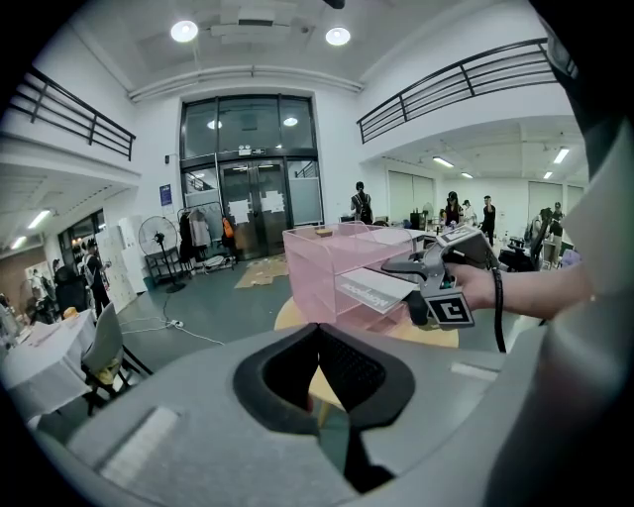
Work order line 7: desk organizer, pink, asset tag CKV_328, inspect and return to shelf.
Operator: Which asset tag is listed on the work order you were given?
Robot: The asset tag listed is CKV_328.
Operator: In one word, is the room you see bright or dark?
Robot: Bright
Operator: distance from camera to point (226, 288) in m?
Robot: 2.36
Operator: Is distance camera to the organizer seen at (318, 266) smaller than 0.14 m?
Robot: nope
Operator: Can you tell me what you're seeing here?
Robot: A fisheye view of a large white room shows dark gripper jaws in front, a pink box with shelves on a round table, a person's arm with a second gripper device, and clothes and mannequin-like figures in the background.
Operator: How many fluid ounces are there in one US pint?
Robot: 16 US fluid ounces
Operator: Need the closer of point (247, 267) and point (232, 295) to the camera.
Robot: point (232, 295)
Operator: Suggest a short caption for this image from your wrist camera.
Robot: A hand-held gripper reaches toward a pink shelved box in a bright, high-ceilinged workroom.
Operator: Point (210, 132) vs point (365, 126): is the first one nearer the camera?
Robot: yep
